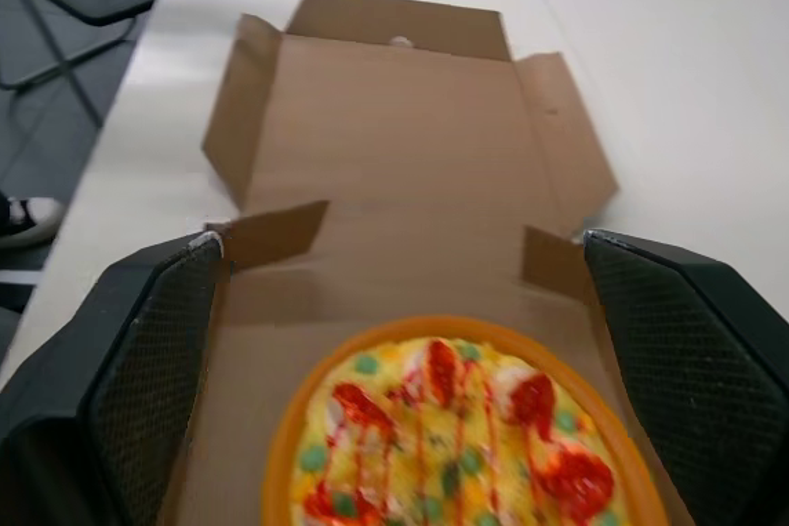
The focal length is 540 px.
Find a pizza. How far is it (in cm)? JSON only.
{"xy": [428, 430], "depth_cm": 22.2}
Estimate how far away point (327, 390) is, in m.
0.235
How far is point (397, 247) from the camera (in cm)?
33.0
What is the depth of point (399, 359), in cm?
24.5
